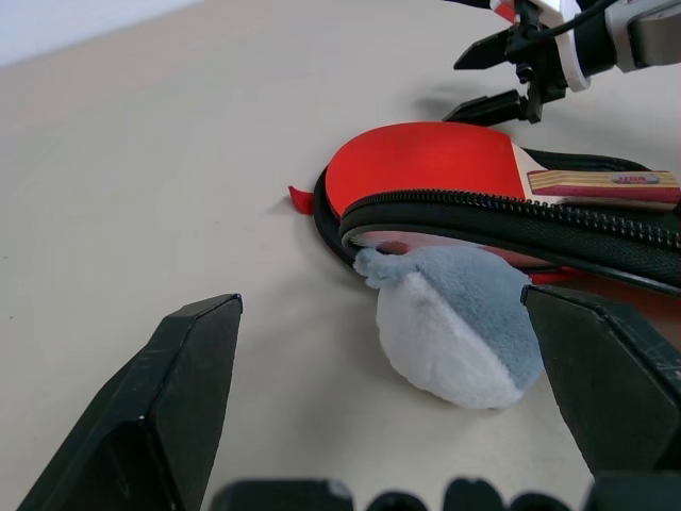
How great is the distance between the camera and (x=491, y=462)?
184 millimetres

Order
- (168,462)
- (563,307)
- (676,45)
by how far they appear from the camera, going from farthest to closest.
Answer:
1. (676,45)
2. (563,307)
3. (168,462)

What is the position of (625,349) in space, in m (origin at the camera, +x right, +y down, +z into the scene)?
(0.046, 0.015, 0.067)

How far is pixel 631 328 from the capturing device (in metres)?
0.07

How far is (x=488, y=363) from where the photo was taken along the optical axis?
0.496 feet

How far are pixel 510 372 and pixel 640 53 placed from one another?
24.7 centimetres

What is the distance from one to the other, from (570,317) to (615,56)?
280 millimetres

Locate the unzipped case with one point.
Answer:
[512,219]

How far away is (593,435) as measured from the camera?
0.247ft

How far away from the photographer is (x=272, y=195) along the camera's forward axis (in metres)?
0.32

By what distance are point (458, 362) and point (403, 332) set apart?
0.075 ft

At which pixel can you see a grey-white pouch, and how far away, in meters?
(452,324), 0.149 meters

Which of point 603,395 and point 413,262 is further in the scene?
point 413,262

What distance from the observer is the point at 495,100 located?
1.101 ft

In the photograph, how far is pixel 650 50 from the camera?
263 mm

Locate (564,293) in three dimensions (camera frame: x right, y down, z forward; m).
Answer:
(0.048, 0.008, 0.089)

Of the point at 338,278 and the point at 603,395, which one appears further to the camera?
the point at 338,278

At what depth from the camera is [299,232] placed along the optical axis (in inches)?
11.48

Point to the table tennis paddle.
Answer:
(427, 164)

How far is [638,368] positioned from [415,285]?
92 millimetres
